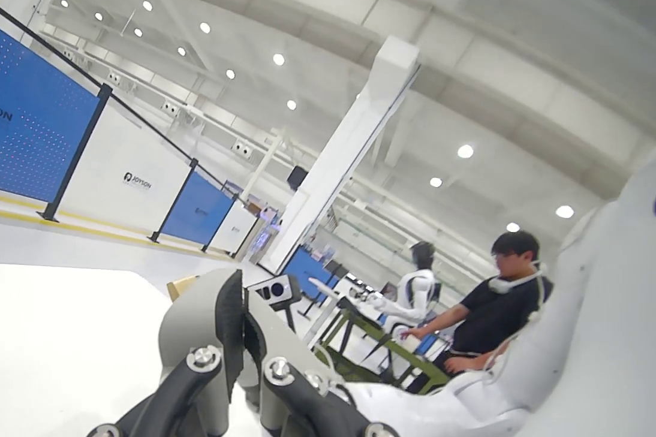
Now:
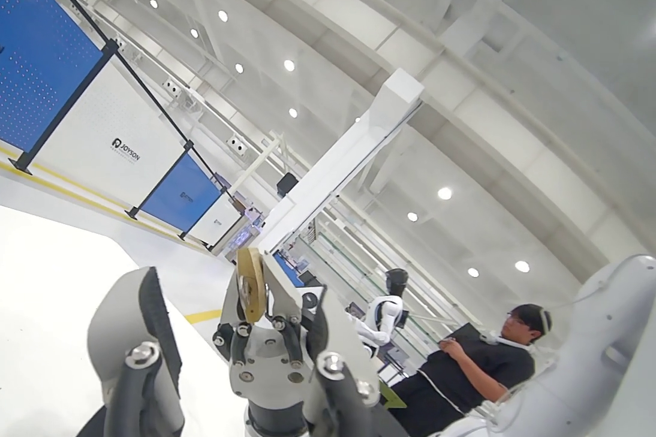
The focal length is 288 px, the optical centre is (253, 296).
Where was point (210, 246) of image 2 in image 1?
[232, 254]
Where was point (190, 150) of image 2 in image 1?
[197, 167]
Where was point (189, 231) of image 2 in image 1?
[209, 243]
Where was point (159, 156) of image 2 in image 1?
[169, 179]
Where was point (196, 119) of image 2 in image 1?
[199, 133]
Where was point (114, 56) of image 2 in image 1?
[109, 97]
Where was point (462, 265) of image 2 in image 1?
[500, 222]
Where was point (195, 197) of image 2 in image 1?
[209, 210]
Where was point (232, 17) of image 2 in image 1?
[215, 27]
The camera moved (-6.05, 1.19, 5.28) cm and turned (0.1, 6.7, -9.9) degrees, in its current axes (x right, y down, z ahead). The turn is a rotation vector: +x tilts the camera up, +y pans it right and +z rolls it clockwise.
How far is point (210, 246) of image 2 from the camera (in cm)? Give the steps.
Same point in image 1: (232, 254)
Lens distortion: small
With the camera's turn undone = (232, 254) rotated by (-0.1, -6.7, 9.9) degrees = (206, 248)
Parallax in x = 206 - 210 = -4 px, too small to triangulate
Depth: about 558.9 cm
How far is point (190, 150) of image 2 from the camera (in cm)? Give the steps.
Same point in image 1: (197, 167)
Lens distortion: small
With the camera's turn undone = (197, 167) rotated by (-0.1, -6.7, 9.9) degrees = (185, 153)
Parallax in x = 185 - 190 = -5 px, too small to triangulate
Depth: about 343.8 cm
